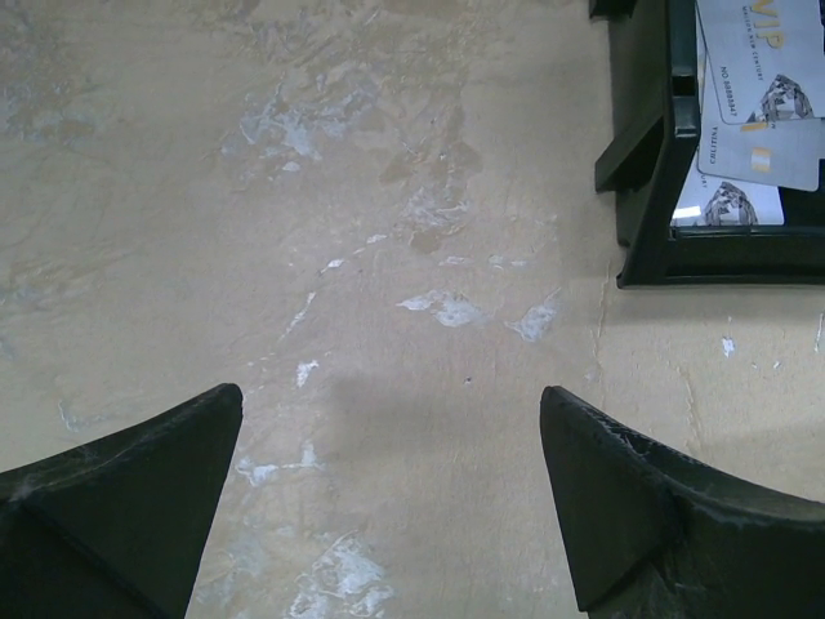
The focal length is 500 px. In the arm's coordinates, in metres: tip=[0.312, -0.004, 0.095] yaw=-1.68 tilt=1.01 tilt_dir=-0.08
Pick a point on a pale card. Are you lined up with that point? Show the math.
Pale card: pixel (766, 44)
Spot straight below the gripper: (407, 401)
Error right in the picture ≈ 0.168 m
Error up in the picture ≈ 0.163 m
Picture right, in the arm's axes = (cos(yaw), sin(yaw)) = (cos(-1.68), sin(-1.68)) = (-0.109, -0.994)
Picture up, in the arm's axes = (-sin(yaw), cos(yaw)) = (0.994, -0.109)
Move = error right × picture right + error up × picture up = 0.168 × (-0.109, -0.994) + 0.163 × (0.994, -0.109) = (0.144, -0.185) m
Goal = tip + move = (0.312, -0.004) + (0.144, -0.185) = (0.456, -0.189) m
Distance to move = √(0.144² + (-0.185)²) = 0.234 m
Lined up (within 0.02 m)? 0.234 ≥ 0.02, so no
